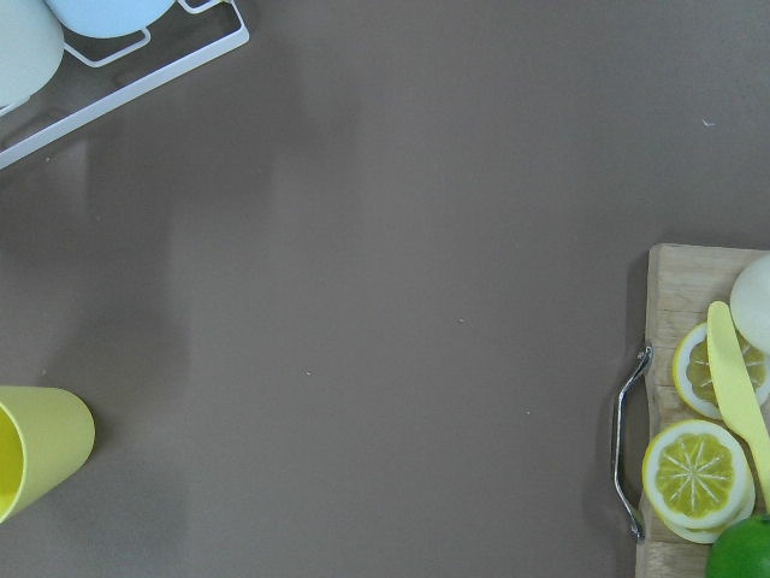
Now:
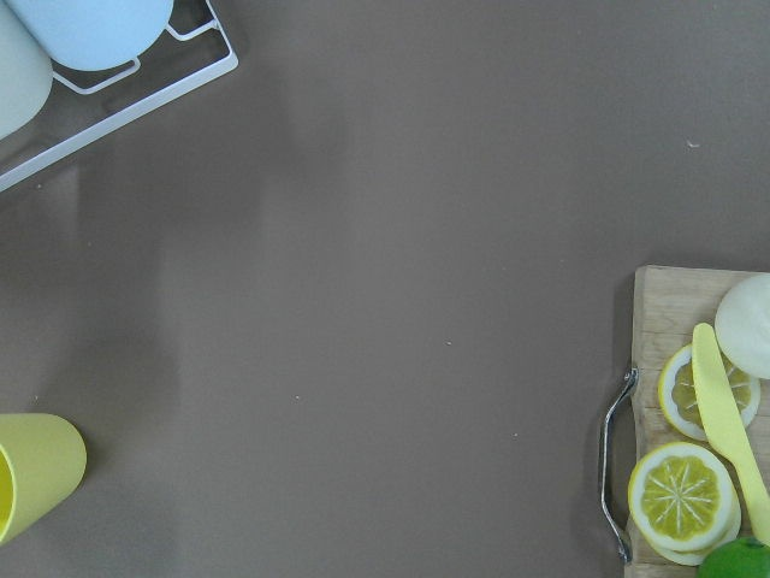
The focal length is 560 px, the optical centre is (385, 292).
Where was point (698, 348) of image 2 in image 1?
[713, 326]
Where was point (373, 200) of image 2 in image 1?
[386, 176]
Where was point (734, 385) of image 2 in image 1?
[749, 364]
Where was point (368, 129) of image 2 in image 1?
[381, 104]
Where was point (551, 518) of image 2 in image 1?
[563, 497]
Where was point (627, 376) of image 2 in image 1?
[641, 354]
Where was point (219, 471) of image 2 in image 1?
[229, 447]
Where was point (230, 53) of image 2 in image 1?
[241, 27]
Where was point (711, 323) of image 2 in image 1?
[726, 301]
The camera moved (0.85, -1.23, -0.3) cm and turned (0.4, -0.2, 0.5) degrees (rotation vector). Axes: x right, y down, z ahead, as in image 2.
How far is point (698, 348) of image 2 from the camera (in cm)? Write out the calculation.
Same point in image 1: (713, 326)
Lens distortion: small
Without the rotation = (713, 326) rotated by (-0.4, 0.2, -0.5) degrees = (716, 327)
Shift in y = 327 - 348 = -21 px
Pixels from centre = 327 - 292 = 35 px
Depth = (focal length · move down - pixels from centre · move ahead) / shift = (560 · (-1.23) - 35 · (-0.3)) / (-21) = (-688.8 - (-10.5)) / (-21) = -678.3 / (-21) = 32.3 cm
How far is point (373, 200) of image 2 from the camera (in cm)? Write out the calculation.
Same point in image 1: (386, 176)
Lens distortion: small
Without the rotation = (386, 176) rotated by (-0.4, 0.2, -0.5) degrees = (387, 180)
Shift in y = 180 - 200 = -20 px
Pixels from centre = 180 - 292 = -112 px
Depth = (focal length · move down - pixels from centre · move ahead) / shift = (560 · (-1.23) - (-112) · (-0.3)) / (-20) = (-688.8 - 33.6) / (-20) = -722.4 / (-20) = 36.1 cm
